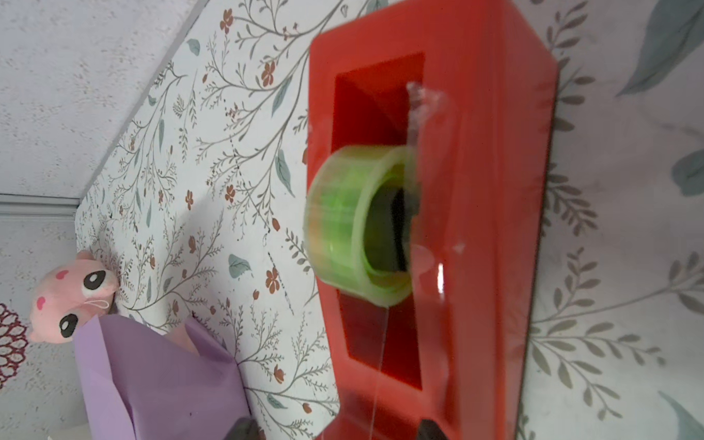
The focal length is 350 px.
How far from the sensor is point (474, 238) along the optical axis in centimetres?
8.9

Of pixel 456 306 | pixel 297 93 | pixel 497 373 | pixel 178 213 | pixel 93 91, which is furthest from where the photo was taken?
pixel 93 91

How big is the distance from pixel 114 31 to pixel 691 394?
504mm

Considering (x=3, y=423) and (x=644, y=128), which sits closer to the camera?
(x=644, y=128)

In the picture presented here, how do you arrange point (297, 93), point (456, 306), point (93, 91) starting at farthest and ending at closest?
point (93, 91) > point (297, 93) > point (456, 306)

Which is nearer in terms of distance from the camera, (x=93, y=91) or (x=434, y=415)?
(x=434, y=415)

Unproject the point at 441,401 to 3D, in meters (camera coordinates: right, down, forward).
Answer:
(0.026, 0.049, 0.099)

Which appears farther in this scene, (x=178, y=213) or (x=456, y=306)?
(x=178, y=213)

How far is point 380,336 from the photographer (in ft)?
0.38

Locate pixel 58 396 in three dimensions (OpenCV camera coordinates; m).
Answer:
(-0.566, 0.319, 0.622)

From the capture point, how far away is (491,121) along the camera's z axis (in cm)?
8.6

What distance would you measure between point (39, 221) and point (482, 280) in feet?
2.92

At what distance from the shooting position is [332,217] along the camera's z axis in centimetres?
9.0

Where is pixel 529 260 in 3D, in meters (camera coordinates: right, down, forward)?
(0.060, 0.013, 0.120)

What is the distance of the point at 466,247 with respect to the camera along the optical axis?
0.09 m

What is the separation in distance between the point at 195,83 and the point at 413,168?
29.4 cm

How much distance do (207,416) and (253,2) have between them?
0.28 metres

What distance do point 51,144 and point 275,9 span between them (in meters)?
0.50

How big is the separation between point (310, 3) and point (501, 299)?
19.4 centimetres

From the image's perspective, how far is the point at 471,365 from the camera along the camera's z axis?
9.9 centimetres

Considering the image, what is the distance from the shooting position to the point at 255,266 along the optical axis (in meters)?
0.25

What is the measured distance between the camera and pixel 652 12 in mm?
114

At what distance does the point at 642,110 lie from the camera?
11.4 cm
